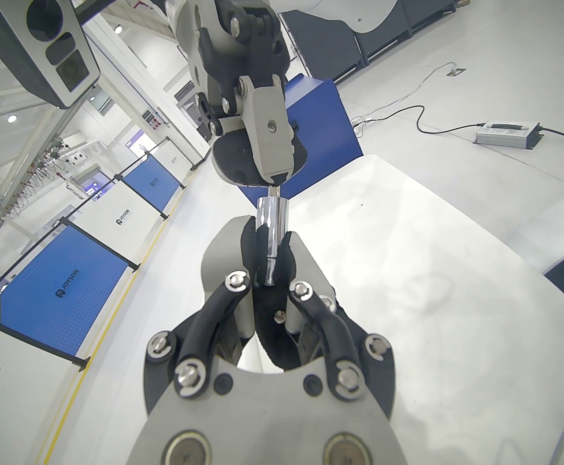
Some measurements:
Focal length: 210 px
Which is closer to the camera if you compare the spot at pixel <468, 220> and the lock seen at <271, 219>? Format: JSON Answer: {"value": "lock seen at <271, 219>"}
Compute the depth of the spot at pixel <387, 64> in camera coordinates. [millimeters] Format: JSON Answer: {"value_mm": 2774}
Tell me how far into the scene the spot at pixel <102, 197> sits, measured from the camera. [millimeters] Format: JSON Answer: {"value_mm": 3296}
what is distance between the lock seen at <271, 219> and the spot at pixel <102, 197>
[millimeters] Format: JSON Answer: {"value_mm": 4215}
Pick the farther one: the spot at pixel <379, 304> or the spot at pixel <152, 312>. Format: JSON Answer: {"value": "spot at pixel <152, 312>"}
What's the z-distance of the spot at pixel <125, 142> from the camera? [millimeters] Format: JSON Answer: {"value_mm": 5767}
The spot at pixel <213, 50> is less than 200 millimeters from camera, true? Format: JSON Answer: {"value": true}
